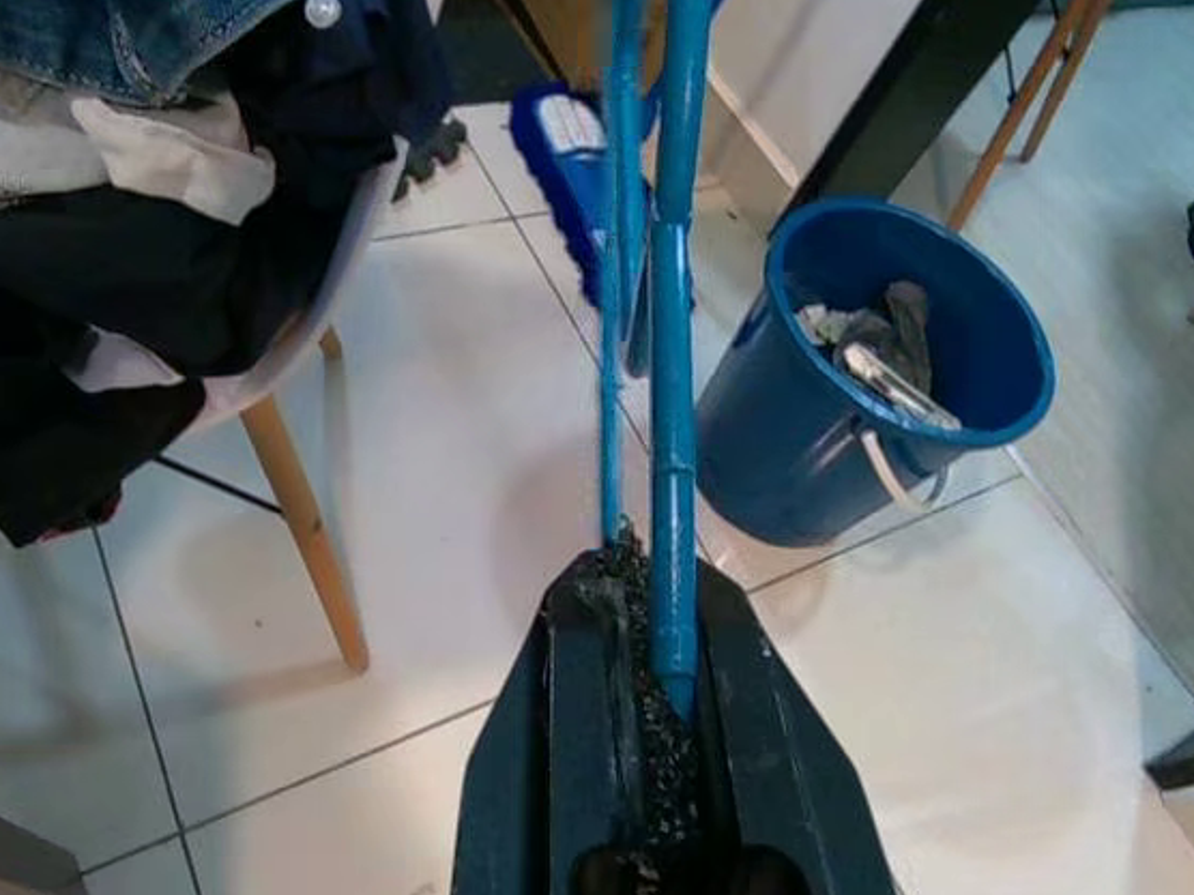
Estimate the round blue bucket @ (804, 451)'s real width, not how big it looks in the image. 26.0 centimetres
Of the cloth @ (7, 136) and the round blue bucket @ (804, 451), which is a longer way from the camera? the round blue bucket
How long is the round blue bucket @ (804, 451) from one end to the other? 36.9 centimetres
